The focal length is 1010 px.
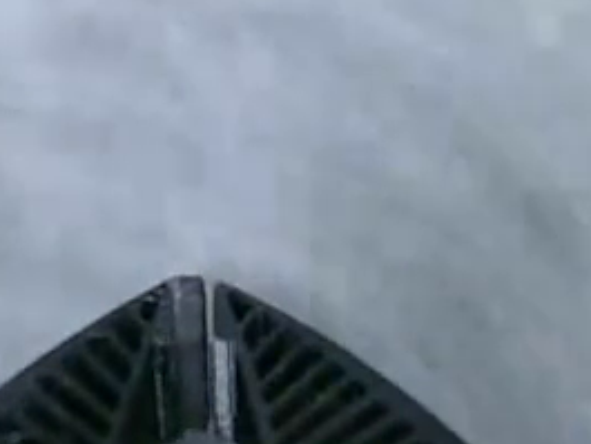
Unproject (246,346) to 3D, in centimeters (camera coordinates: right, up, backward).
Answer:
(-0.6, -1.4, -11.6)

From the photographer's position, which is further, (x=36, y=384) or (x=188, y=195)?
(x=188, y=195)

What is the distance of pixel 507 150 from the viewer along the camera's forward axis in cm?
15.4

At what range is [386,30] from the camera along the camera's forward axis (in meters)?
0.148

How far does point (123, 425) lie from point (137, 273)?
3.7cm

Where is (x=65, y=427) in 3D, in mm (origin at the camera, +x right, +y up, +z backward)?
(-23, -20, -102)

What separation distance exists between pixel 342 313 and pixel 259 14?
0.045 meters

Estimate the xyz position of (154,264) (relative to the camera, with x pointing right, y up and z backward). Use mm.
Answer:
(-19, -6, -139)

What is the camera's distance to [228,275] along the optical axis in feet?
0.468

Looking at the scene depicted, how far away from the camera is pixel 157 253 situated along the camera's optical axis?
0.458 feet

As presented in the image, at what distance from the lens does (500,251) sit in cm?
15.4

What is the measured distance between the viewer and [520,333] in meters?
0.156

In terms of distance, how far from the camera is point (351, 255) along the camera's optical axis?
14.8cm

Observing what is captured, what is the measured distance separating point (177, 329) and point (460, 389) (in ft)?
0.165

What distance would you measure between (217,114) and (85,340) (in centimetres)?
4.1

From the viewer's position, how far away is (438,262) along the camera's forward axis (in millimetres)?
151

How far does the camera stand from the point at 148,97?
0.454 feet

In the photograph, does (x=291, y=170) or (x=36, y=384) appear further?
(x=291, y=170)
